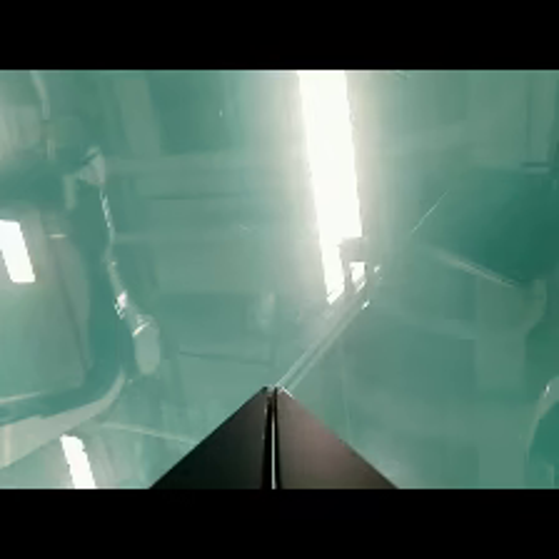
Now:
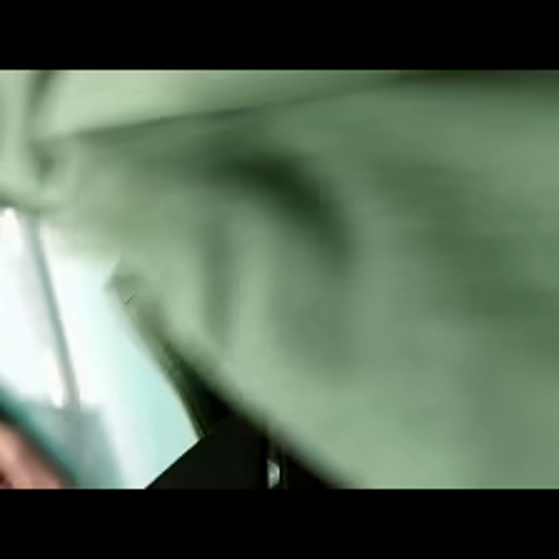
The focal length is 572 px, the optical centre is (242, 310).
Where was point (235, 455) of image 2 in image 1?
on the gripper
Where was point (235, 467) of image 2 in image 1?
on the gripper
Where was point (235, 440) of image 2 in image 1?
on the gripper
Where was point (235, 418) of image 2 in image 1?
on the gripper
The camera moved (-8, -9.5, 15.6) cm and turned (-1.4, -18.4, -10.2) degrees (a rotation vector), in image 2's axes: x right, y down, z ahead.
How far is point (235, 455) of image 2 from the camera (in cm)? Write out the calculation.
In image 1: it moves with the camera, so can't triangulate
Estimated depth ≈ 12.0 cm
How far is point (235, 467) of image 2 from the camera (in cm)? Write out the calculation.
In image 1: it moves with the camera, so can't triangulate
Estimated depth ≈ 11.5 cm
